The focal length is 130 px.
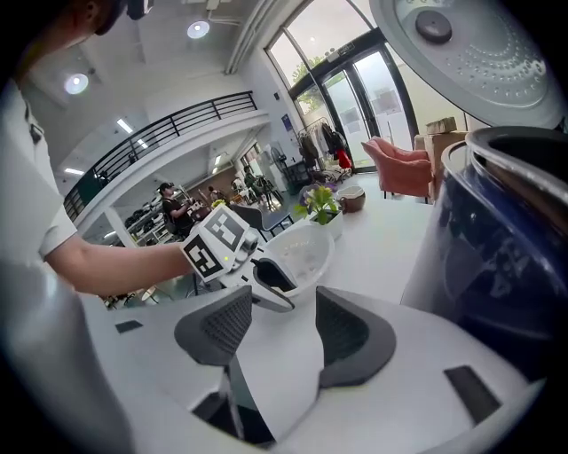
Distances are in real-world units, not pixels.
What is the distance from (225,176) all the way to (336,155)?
13.894ft

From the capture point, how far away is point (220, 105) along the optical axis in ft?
9.897

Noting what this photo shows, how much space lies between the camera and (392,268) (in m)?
0.211

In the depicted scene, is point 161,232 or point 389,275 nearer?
point 389,275

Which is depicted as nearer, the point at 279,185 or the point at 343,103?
the point at 343,103

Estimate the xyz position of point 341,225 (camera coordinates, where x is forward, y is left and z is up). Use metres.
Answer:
(0.363, -0.162, -0.011)

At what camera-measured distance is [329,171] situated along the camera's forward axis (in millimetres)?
3037

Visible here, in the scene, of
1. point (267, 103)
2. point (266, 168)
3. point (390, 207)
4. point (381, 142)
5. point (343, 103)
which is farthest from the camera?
point (266, 168)

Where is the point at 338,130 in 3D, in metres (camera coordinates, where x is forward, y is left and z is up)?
(2.642, -1.263, 2.112)

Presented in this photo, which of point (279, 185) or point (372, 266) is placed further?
point (279, 185)

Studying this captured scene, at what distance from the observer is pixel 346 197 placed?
0.406 metres

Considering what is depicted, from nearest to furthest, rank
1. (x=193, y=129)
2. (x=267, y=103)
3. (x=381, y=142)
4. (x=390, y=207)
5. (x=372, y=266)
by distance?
1. (x=372, y=266)
2. (x=390, y=207)
3. (x=381, y=142)
4. (x=193, y=129)
5. (x=267, y=103)

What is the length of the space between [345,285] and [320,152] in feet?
11.483

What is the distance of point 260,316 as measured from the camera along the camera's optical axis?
0.861 ft

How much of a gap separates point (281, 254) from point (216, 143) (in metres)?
4.744

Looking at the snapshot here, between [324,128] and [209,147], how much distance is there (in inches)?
134.27

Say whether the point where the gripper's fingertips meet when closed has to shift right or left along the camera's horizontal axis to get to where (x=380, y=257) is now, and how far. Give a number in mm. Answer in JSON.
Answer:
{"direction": "right", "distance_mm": 212}

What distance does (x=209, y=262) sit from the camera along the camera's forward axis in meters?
0.147

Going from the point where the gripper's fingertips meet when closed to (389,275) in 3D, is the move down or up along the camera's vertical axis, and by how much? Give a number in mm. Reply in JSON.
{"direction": "down", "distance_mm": 48}

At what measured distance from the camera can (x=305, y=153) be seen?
126.06 inches

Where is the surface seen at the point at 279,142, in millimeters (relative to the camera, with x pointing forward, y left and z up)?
(4007, 162, 2593)

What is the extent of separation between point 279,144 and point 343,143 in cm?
231.2

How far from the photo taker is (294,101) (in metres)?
2.901

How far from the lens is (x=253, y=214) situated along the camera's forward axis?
1.342 m

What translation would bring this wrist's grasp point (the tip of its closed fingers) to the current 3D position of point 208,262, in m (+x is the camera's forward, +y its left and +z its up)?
(0.041, 0.086, 0.004)

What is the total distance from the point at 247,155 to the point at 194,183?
7.785 ft

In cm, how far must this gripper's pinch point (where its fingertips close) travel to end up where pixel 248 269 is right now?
9.8
